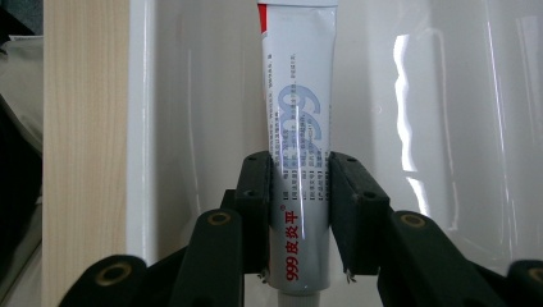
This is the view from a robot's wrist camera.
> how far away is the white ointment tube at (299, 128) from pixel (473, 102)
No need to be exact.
0.15 m
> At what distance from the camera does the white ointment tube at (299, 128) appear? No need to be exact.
0.09 m
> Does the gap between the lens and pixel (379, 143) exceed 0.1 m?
yes
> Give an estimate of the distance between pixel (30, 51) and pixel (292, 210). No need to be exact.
0.36 m
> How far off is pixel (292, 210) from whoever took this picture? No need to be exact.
0.09 m
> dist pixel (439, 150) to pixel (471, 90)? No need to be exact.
0.05 m
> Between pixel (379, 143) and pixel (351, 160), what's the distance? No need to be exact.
0.10 m
